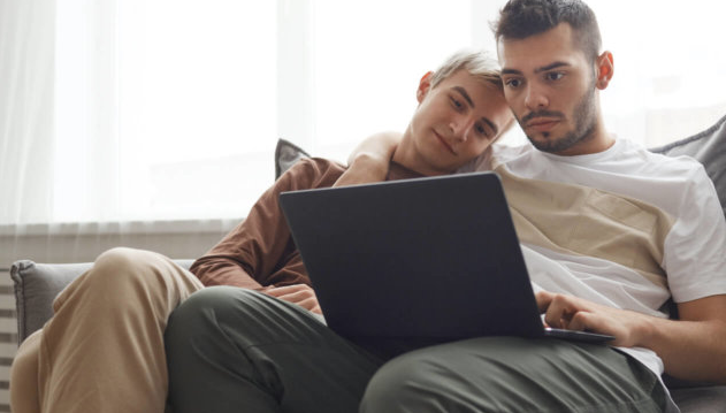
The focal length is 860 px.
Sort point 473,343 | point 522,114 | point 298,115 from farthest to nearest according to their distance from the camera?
point 298,115
point 522,114
point 473,343

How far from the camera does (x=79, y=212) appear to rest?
10.5 feet

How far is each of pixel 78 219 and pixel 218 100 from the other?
0.68 meters

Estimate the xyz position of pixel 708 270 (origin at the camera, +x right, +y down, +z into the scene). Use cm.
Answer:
(63, 12, 152)

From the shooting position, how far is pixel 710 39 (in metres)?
2.16

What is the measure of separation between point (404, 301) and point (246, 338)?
0.86ft

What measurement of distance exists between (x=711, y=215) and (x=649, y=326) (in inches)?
12.5

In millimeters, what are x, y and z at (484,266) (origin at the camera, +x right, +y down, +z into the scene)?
(162, 79, 1133)

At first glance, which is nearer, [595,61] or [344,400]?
[344,400]

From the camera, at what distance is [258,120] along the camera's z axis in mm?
2999

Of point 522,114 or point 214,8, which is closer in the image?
point 522,114

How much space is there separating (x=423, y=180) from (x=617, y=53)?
1.33m

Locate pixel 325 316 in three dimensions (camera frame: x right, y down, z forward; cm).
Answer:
(-6, 18, 139)

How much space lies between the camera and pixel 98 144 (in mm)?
3186

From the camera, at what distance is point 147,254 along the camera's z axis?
1431 mm

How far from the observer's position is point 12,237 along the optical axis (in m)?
3.23

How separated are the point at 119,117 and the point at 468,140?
1733mm

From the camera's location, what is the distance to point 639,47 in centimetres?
223

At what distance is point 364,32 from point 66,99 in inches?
47.7

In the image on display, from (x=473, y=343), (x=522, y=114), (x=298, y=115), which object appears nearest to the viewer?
(x=473, y=343)

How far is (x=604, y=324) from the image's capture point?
4.38 ft

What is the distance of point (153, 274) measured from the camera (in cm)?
139

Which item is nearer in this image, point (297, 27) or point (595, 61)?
point (595, 61)
